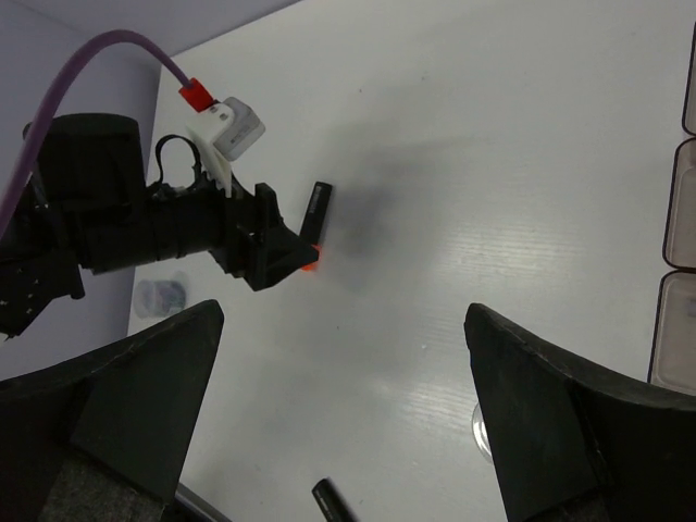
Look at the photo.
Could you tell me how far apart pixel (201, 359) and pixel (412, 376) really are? The distance is about 12.1 inches.
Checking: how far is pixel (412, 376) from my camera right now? Roughly 16.2 inches from the viewpoint.
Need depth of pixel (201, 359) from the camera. The depth is 5.2 inches.
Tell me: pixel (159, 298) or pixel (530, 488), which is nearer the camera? It's pixel (530, 488).
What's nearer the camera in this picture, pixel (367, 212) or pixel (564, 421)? pixel (564, 421)
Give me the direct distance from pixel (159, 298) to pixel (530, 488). My estimate is 25.0 inches.
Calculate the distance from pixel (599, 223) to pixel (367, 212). The distance is about 8.8 inches.
